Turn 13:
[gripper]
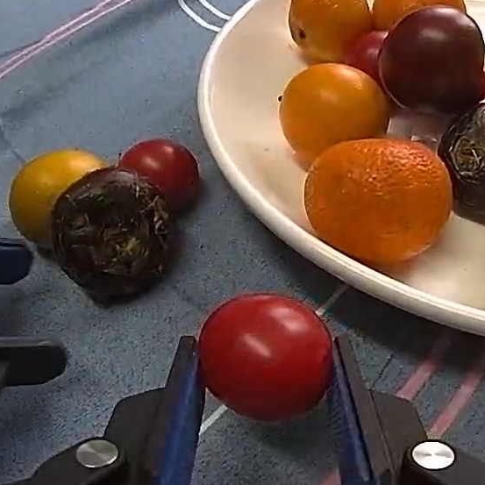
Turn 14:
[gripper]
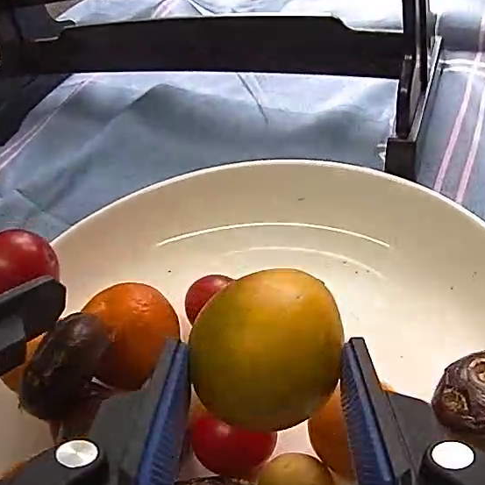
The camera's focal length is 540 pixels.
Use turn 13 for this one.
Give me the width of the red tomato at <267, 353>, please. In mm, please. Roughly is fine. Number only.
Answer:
29
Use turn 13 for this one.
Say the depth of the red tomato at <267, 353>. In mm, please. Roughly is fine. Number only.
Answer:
107
